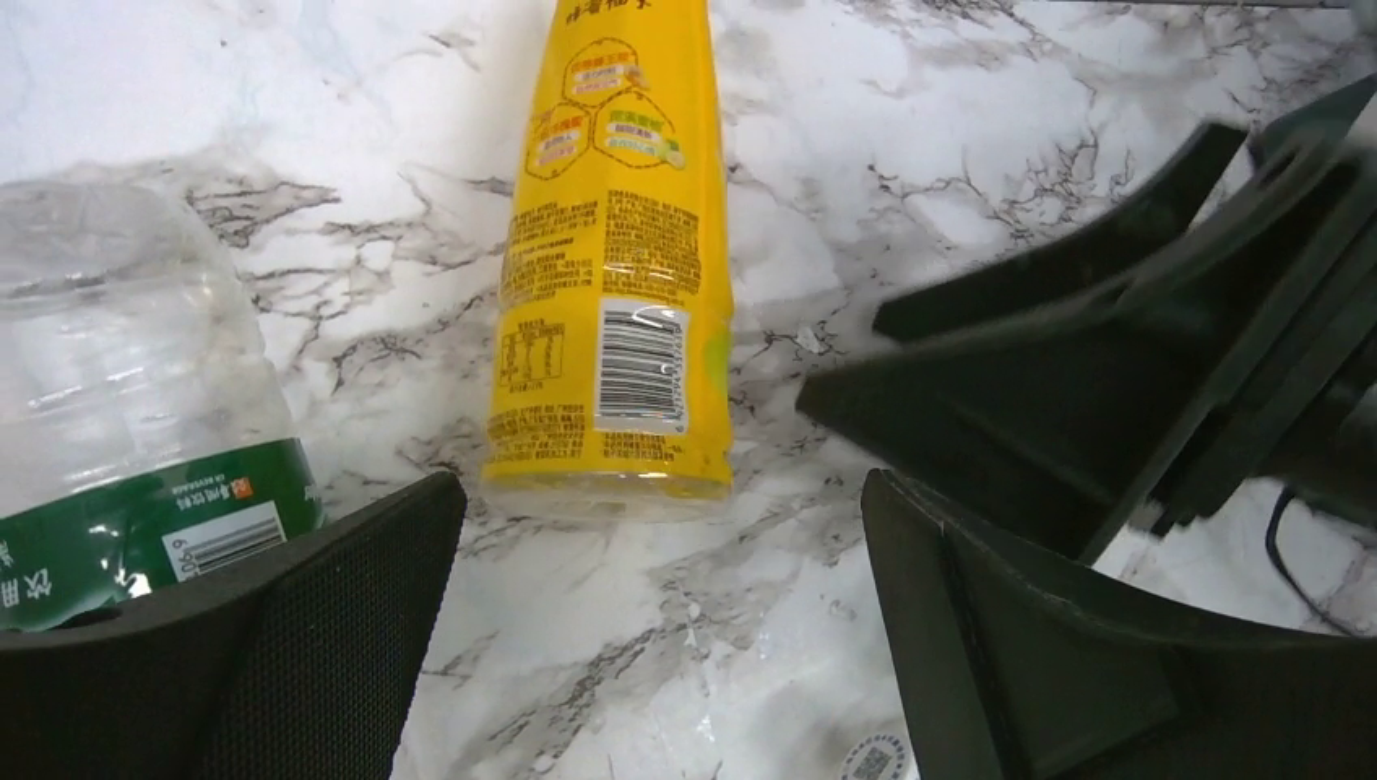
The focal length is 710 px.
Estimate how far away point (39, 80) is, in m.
0.190
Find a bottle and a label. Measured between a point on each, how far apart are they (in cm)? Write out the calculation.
Bottle: pixel (155, 486), depth ≈ 13.8 cm
Label: pixel (614, 293), depth ≈ 16.9 cm
Difference across the image ≈ 9.8 cm
Depth difference = 16.9 − 13.8 = 3.1 cm
Distance = √(difference across the image² + depth difference²) = √(9.8² + 3.1²) = 10.3 cm
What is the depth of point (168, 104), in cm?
20.1
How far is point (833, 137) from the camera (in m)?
0.292
